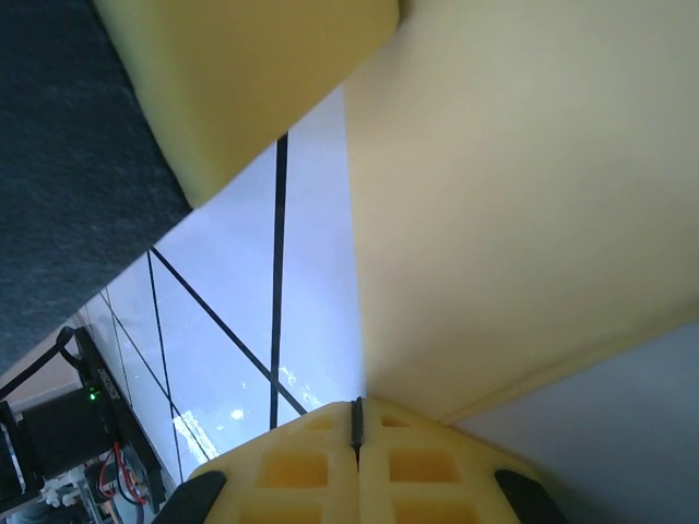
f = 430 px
What is the distance between the camera and the spot at (511, 366)? Round it.
Answer:
About 6 cm
What is the distance between the camera and the spot at (530, 449)? Round it.
Answer:
About 7 cm
How much more distant than the spot at (166, 88) is the spot at (141, 288)? Round it.
Answer:
About 18 cm
Measure the spot at (166, 88) to the spot at (511, 366), straight line. Round it.
Answer:
About 6 cm
Which is farther away in this picture, the spot at (174, 420) or the spot at (291, 230)?
Answer:
The spot at (174, 420)
Estimate depth: the spot at (276, 188). Round it.
Answer:
About 10 cm
Straight-line distance, the spot at (291, 230) to the spot at (530, 449)? Round it.
Answer:
About 6 cm
What's the as-the-crow-flies distance from the spot at (141, 288) to the spot at (174, 420)? Round it.
Answer:
About 8 cm
